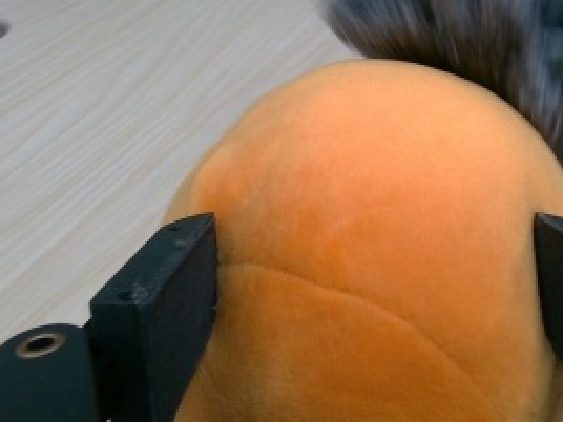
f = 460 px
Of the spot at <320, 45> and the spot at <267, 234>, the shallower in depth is the spot at <267, 234>.
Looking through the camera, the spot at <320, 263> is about 8.5 cm away.
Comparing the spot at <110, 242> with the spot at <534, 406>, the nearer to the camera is the spot at <534, 406>.
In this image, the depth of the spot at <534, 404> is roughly 8.0 cm.
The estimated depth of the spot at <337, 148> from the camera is 9.0 cm.
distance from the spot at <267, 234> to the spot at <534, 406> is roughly 6.0 cm
